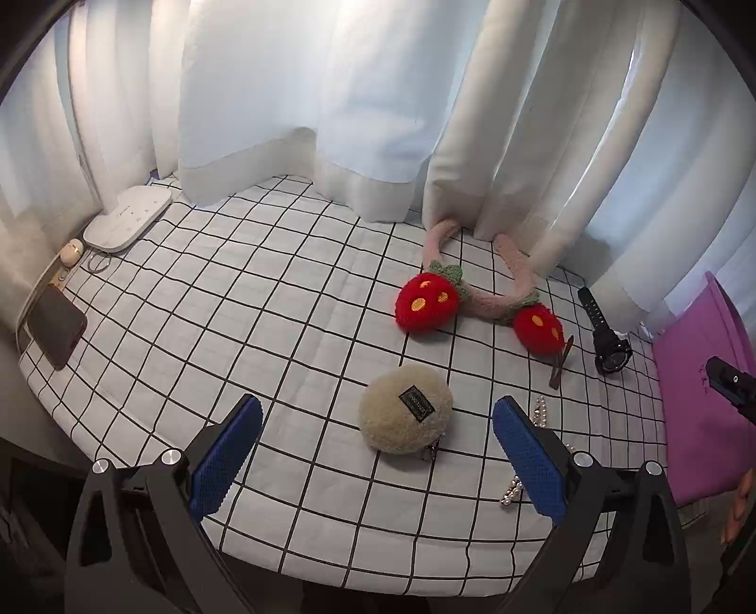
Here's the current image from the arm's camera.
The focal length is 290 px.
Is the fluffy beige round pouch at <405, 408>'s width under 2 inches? No
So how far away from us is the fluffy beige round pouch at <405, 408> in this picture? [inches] ~7.9 inches
